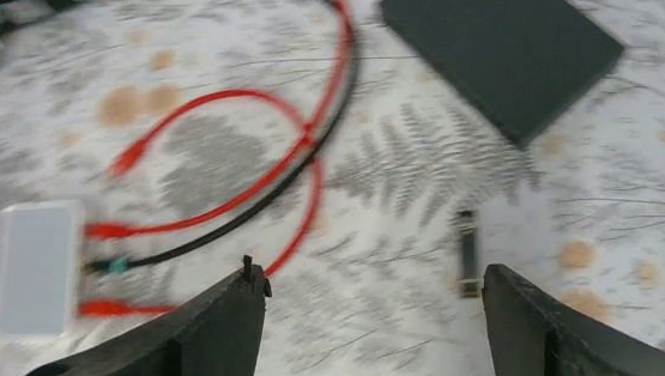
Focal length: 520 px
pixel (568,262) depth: 0.334 m
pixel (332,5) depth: 0.441 m
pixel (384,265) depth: 0.366 m
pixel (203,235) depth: 0.409 m
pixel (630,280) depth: 0.320 m
